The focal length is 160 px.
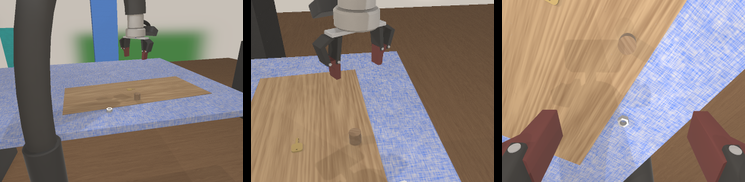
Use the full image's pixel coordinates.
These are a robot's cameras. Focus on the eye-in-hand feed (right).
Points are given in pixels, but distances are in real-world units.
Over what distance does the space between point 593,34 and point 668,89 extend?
0.498ft

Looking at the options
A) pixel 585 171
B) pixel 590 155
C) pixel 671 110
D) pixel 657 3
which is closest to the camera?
pixel 657 3

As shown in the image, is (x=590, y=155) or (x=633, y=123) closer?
(x=633, y=123)

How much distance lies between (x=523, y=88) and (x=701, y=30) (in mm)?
307

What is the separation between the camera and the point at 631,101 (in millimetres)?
298

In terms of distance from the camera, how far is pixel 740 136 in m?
1.366

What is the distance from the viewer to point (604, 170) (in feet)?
1.275

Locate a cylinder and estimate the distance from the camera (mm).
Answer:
[627,44], 223 mm

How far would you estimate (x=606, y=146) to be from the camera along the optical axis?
0.352m

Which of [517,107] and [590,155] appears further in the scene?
[590,155]

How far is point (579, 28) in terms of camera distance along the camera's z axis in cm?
24.1

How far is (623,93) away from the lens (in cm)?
28.9

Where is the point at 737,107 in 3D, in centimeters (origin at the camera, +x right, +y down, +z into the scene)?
(86.8, 12.1, 123.7)

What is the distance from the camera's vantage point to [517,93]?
29.8 centimetres

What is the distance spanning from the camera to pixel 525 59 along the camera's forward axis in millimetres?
268

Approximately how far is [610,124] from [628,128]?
0.037 metres

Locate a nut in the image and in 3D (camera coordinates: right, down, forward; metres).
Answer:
[623, 123], at (0.000, 0.063, 0.316)

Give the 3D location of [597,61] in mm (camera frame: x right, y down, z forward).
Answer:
(-42, -46, 264)

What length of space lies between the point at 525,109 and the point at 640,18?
0.265 m
